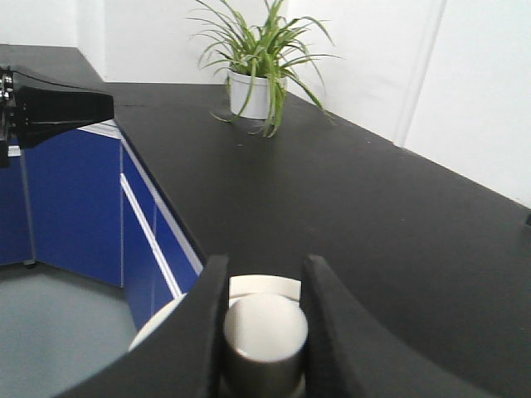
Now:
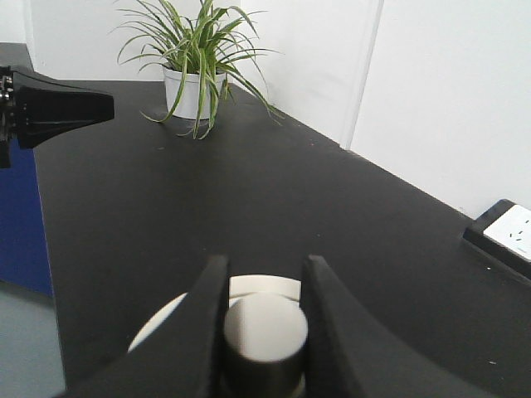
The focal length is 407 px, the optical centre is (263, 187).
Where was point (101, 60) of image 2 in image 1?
[164, 65]
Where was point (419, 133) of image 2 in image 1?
[476, 131]
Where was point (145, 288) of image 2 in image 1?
[280, 259]
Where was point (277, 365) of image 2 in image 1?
moved
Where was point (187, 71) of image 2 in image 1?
[256, 75]
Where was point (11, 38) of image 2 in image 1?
[66, 42]
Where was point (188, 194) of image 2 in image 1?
[281, 185]
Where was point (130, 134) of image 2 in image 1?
[210, 133]
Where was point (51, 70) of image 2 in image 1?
[120, 73]
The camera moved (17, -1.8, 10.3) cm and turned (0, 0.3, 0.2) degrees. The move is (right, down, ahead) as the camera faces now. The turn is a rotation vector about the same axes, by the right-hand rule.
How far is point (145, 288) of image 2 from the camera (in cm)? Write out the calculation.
In image 1: (280, 259)
Lens distortion: small
Corrected for the turn = (280, 259) rotated by (0, -0.3, -0.2) degrees = (278, 259)
Shift in x = 278 − 145 = 133 px
Pixels from centre = 278 − 263 = 15 px
Depth = (focal length × move right − pixels from centre × move ahead) ÷ shift = (407 × 17 − 15 × 10.3) ÷ 133 = (6919 − 154.5) ÷ 133 = 6764.5 ÷ 133 = 50.9 cm
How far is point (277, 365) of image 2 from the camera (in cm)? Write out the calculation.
In image 1: it moved, so can't triangulate
Estimated depth ≈ 9.2 cm
